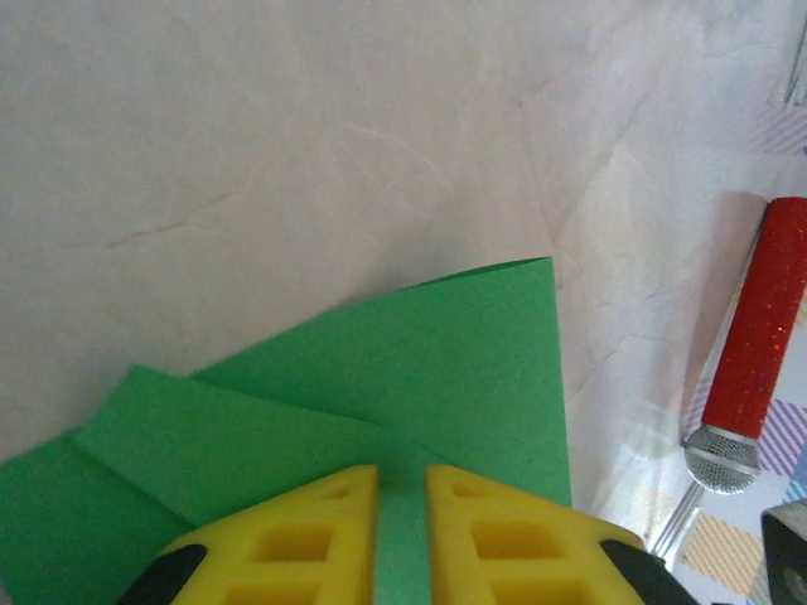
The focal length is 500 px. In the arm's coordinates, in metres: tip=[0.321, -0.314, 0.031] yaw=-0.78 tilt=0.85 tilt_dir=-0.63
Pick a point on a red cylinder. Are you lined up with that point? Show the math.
Red cylinder: pixel (757, 328)
Going straight down, the gripper lands at: (398, 490)
Offset right in the image ≈ 0.383 m
Offset up in the image ≈ -0.080 m, after correcting for the viewing angle (in raw pixels, the point is above the landing spot)
Image right, in the arm's axes = (cos(yaw), sin(yaw)) = (cos(-0.78), sin(-0.78)) = (0.711, -0.703)
Image up, in the arm's axes = (-sin(yaw), cos(yaw)) = (0.703, 0.711)
Move = offset right · image right + offset up · image up = 0.383 · (0.711, -0.703) + (-0.080) · (0.703, 0.711) = (0.216, -0.326) m
Goal = tip + move = (0.321, -0.314) + (0.216, -0.326) = (0.537, -0.640) m
Distance to move = √(0.216² + (-0.326)²) = 0.391 m
Lined up (within 0.02 m)? 0.391 ≥ 0.02, so no
